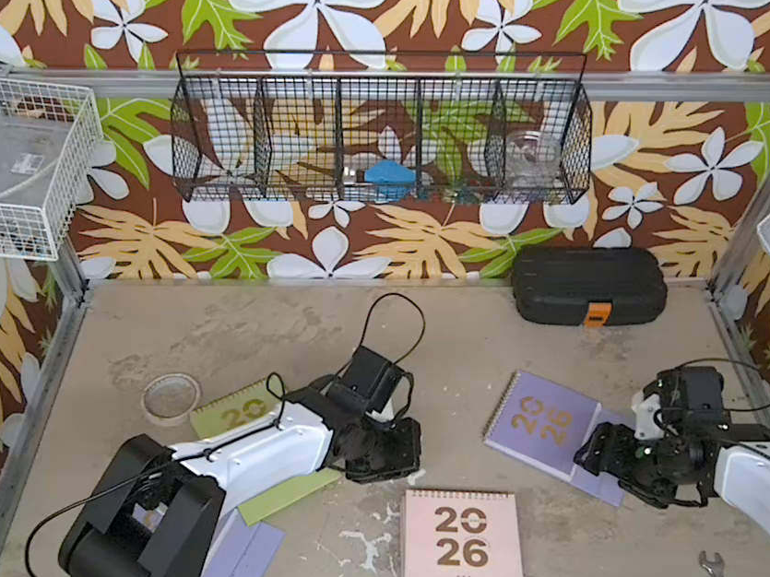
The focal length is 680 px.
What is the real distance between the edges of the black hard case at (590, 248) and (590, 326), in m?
0.162
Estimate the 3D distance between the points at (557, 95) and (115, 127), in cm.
65.4
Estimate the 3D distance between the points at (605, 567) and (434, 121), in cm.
66.7
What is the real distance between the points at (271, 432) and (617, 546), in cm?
55.9
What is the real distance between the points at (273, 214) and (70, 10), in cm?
41.9
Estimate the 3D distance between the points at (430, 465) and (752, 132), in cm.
70.8
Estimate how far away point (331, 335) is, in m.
1.165
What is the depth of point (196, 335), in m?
1.164
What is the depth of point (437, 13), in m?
0.892
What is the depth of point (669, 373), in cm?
75.9
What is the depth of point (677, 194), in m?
1.120
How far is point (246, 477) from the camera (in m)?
0.565
